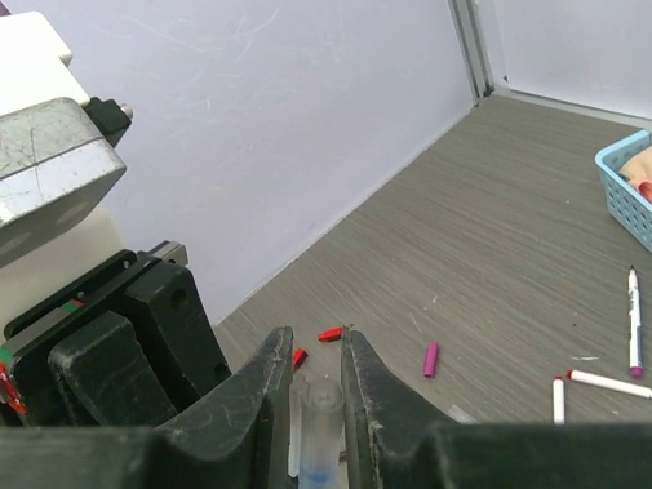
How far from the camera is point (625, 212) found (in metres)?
0.565

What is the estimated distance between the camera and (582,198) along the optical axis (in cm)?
64.8

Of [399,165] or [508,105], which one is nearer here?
[508,105]

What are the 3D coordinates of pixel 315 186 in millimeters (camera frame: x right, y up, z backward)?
(-17, 95, -846)

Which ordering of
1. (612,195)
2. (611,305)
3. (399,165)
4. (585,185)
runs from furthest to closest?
(399,165)
(585,185)
(612,195)
(611,305)

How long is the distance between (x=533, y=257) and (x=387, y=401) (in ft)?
1.911

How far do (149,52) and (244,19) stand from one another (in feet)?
0.441

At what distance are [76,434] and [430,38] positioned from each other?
0.907m

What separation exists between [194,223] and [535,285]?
47.9 cm

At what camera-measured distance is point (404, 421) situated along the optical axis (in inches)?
3.06

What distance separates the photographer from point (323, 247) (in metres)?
0.797

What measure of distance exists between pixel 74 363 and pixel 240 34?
0.637 m

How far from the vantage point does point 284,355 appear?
4.63 inches

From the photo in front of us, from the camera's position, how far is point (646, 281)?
533 mm

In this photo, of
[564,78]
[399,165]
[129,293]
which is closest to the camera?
[129,293]

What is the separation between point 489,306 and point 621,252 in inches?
6.15

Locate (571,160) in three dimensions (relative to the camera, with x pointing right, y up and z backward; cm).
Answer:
(33.6, 11.4, -70.2)

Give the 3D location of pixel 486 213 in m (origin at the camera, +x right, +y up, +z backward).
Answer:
(0.219, 0.042, -0.701)

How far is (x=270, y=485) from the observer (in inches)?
3.02

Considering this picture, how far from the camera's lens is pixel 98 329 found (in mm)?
145

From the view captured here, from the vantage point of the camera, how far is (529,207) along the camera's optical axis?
67.5 cm

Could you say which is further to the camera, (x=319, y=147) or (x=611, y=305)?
(x=319, y=147)

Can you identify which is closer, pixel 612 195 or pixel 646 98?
pixel 612 195
